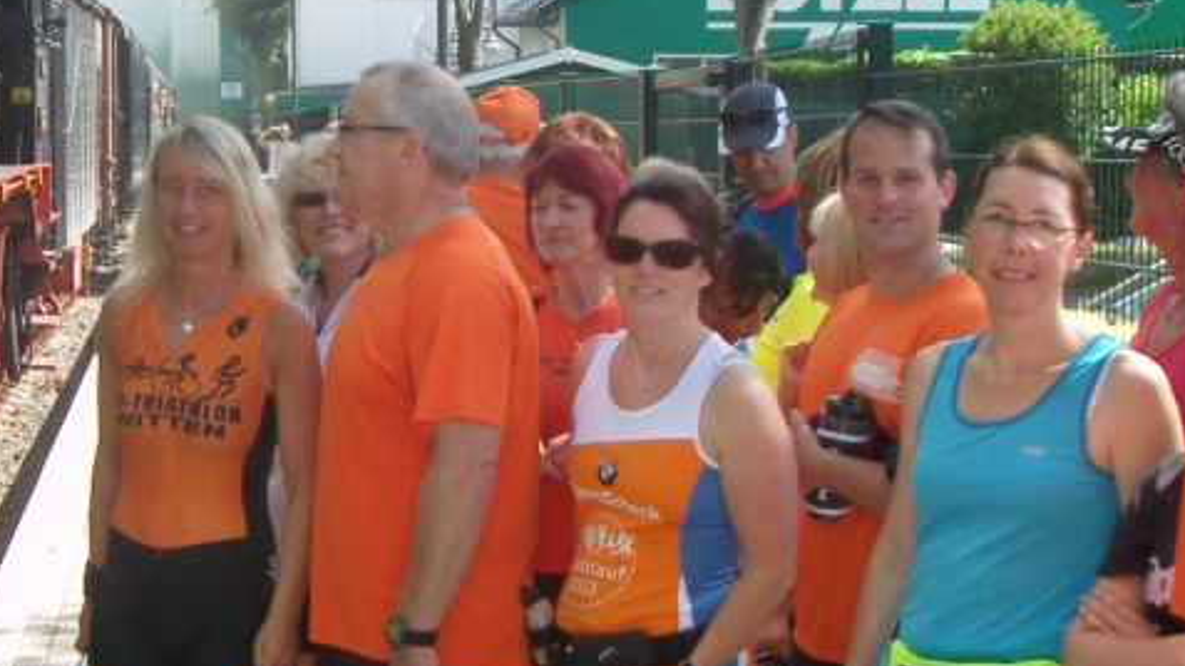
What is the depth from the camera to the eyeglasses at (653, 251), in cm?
433.0
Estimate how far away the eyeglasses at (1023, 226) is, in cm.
379.6
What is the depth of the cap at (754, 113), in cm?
711.1
